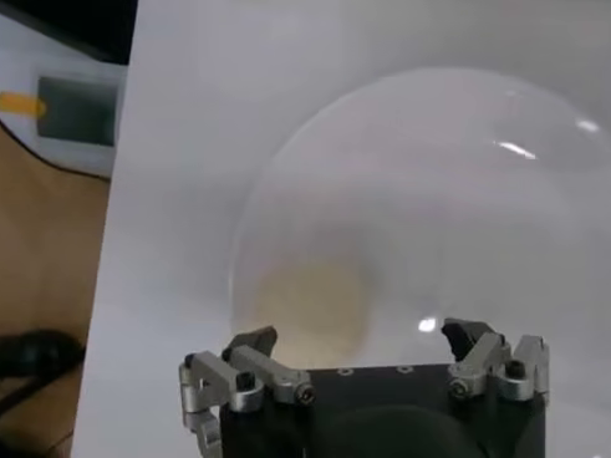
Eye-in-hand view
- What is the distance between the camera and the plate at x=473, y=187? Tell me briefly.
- 30 centimeters from the camera.
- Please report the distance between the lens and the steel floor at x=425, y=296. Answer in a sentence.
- I can't find the steel floor in this picture.
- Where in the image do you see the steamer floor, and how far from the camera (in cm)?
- I don't see the steamer floor anywhere in the frame.
